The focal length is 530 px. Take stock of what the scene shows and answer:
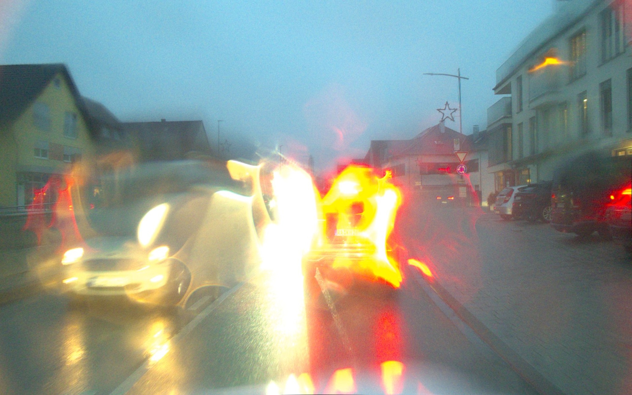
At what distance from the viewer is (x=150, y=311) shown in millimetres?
7829

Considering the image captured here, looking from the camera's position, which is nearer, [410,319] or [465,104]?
[410,319]

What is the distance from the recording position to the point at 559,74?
29.3m

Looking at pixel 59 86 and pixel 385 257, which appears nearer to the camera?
pixel 385 257

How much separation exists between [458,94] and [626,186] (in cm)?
2279

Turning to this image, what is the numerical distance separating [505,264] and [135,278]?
7365 millimetres

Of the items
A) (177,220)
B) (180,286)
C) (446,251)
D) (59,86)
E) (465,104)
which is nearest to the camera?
(180,286)

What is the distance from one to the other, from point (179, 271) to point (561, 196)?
1012cm

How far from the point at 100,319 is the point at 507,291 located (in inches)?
243

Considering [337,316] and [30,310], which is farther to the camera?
[337,316]

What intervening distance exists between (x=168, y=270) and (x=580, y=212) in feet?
33.2

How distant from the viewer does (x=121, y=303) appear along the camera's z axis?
780 centimetres

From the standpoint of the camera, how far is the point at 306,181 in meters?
9.11

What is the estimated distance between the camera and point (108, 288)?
7.83 metres

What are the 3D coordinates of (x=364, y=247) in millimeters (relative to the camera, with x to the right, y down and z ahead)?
(737, 847, 8962)

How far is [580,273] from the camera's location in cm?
951

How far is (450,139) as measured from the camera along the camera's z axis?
32.7 m

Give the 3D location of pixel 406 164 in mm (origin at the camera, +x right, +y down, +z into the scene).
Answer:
(12644, -4229, 78651)

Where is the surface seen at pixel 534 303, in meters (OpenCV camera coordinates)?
(2.97, 1.45, 7.38)

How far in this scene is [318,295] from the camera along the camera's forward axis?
825cm

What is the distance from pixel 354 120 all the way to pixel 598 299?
449cm

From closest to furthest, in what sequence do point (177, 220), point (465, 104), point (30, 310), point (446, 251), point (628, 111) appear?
point (30, 310) → point (177, 220) → point (446, 251) → point (628, 111) → point (465, 104)

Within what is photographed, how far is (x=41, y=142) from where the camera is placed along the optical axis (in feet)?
144
